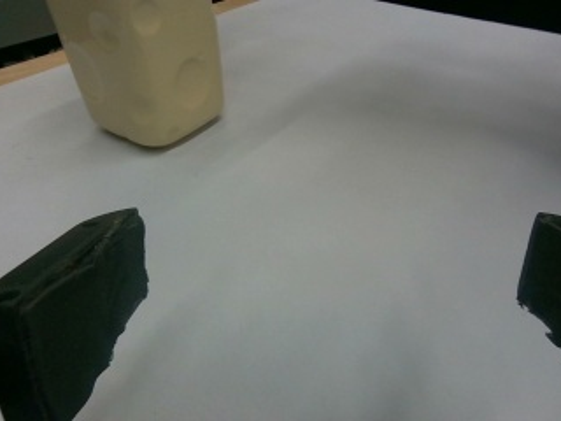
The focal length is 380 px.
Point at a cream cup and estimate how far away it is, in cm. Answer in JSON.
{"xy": [142, 71], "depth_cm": 22.9}
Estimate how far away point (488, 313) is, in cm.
18.2
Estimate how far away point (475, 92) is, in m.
0.358
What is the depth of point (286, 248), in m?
0.209
